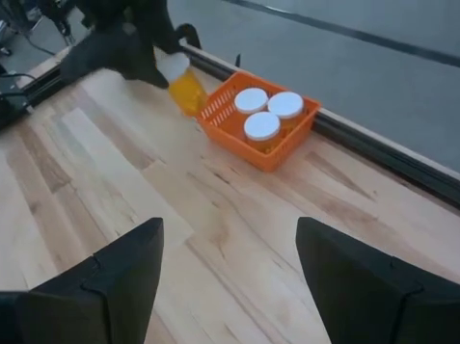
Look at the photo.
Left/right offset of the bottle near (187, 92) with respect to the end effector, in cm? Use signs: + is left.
3
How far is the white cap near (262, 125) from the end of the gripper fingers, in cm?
31
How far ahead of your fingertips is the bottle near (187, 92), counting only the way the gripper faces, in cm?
28
